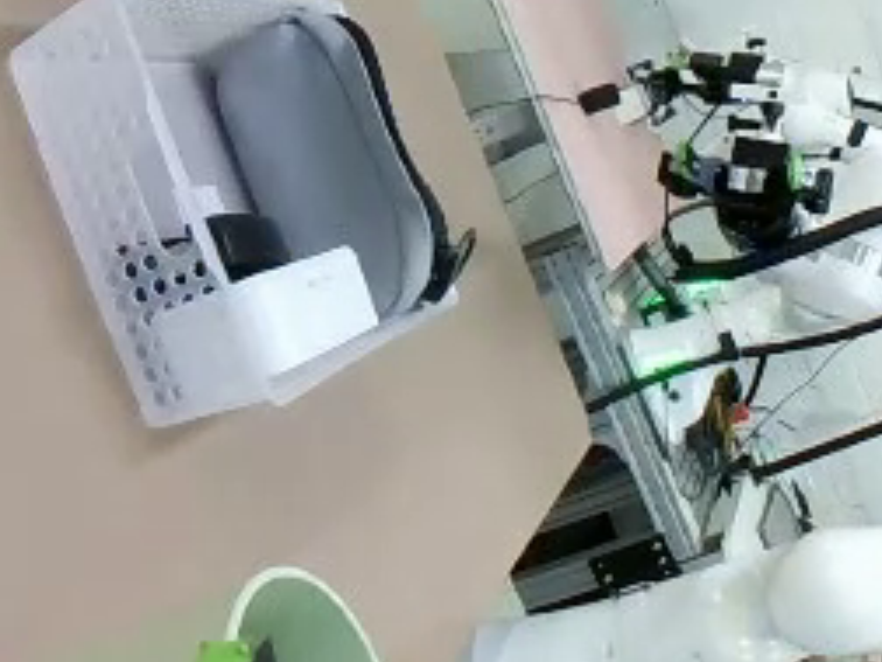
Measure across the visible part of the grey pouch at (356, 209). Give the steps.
Actual size ~ 18.9 cm
Edge pixels: (262, 28), (409, 311)
Size in the image = sqrt((409 - 262)**2 + (311 - 28)**2) = 319 px
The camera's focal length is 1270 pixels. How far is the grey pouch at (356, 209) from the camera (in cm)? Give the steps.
Depth = focal length * actual size / size in the image = 1270 * 18.9 / 319 = 75.2 cm
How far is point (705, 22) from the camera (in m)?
3.32
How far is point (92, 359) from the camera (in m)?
0.56
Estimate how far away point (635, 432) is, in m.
2.09
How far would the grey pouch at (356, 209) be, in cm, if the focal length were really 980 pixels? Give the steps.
Depth = focal length * actual size / size in the image = 980 * 18.9 / 319 = 58.1 cm
